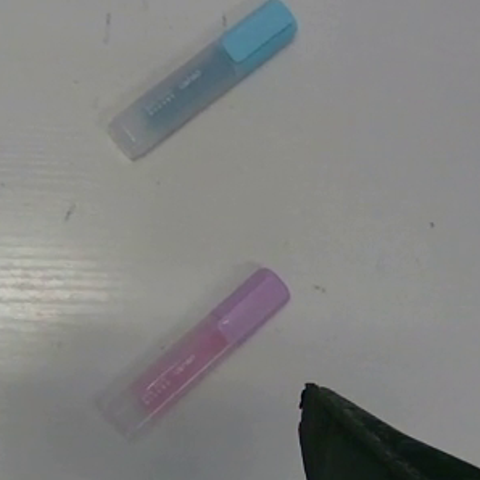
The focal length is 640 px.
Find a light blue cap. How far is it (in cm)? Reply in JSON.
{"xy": [266, 29], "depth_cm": 33.2}
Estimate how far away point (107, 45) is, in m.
0.34
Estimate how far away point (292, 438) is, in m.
0.35
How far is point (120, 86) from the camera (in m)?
0.34
